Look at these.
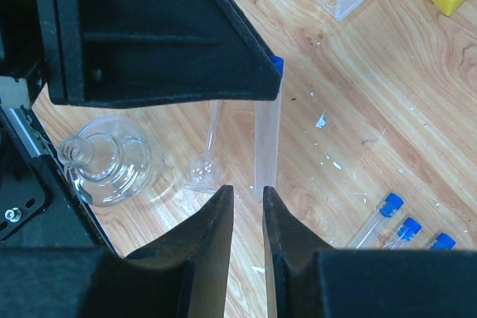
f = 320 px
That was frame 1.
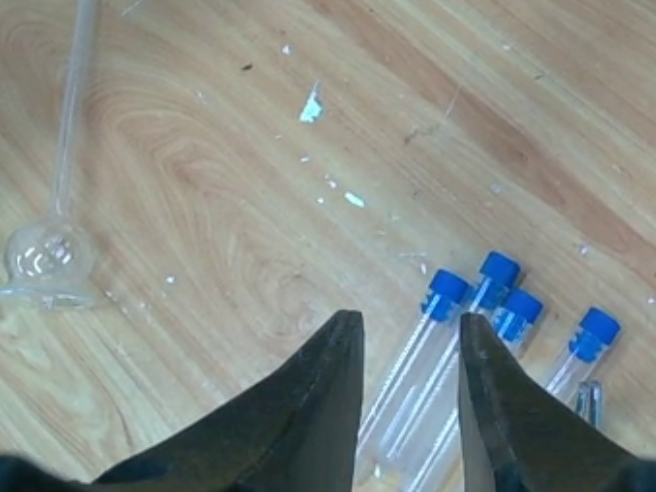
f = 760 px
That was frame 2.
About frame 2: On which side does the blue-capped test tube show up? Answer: right
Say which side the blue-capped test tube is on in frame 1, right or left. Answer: right
